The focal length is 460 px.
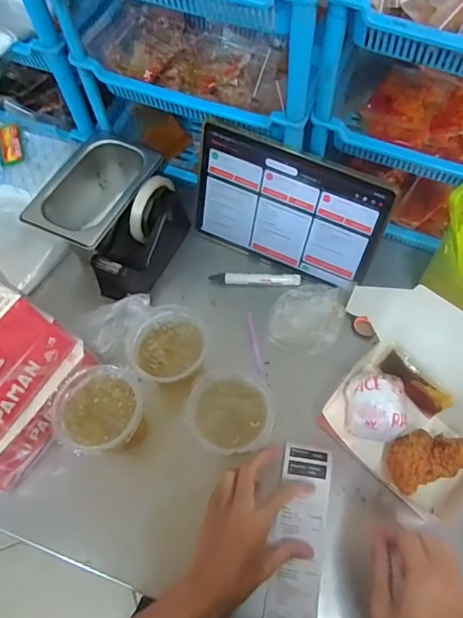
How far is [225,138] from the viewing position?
0.590 meters

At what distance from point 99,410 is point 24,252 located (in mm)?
290

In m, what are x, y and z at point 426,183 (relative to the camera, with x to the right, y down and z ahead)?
(0.295, -0.187, 0.681)

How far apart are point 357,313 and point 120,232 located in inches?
12.68

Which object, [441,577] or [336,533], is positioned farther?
[336,533]

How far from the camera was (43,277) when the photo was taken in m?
0.665

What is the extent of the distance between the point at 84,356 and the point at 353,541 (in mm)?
376

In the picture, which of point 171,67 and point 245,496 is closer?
point 245,496

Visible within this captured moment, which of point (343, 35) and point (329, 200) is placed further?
point (329, 200)

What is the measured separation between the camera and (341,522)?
0.510m

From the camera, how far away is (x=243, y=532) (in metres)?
0.451

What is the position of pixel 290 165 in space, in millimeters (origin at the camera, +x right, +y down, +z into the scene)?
(74, -173, 566)

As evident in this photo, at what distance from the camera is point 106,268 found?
0.581 meters

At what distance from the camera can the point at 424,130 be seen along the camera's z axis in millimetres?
552

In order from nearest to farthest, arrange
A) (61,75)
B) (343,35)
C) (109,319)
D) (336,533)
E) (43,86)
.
(343,35) → (336,533) → (109,319) → (61,75) → (43,86)

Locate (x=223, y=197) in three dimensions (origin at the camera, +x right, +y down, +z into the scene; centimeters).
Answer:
(-0.8, -15.1, 63.9)

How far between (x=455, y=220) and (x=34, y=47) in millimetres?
546

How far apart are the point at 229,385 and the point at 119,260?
0.239m

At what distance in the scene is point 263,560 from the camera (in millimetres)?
450

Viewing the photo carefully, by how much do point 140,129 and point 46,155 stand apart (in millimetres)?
147

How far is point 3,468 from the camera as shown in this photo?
1.680 feet

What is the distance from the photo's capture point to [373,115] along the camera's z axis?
580mm

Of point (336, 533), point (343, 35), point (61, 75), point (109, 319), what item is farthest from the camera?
point (61, 75)
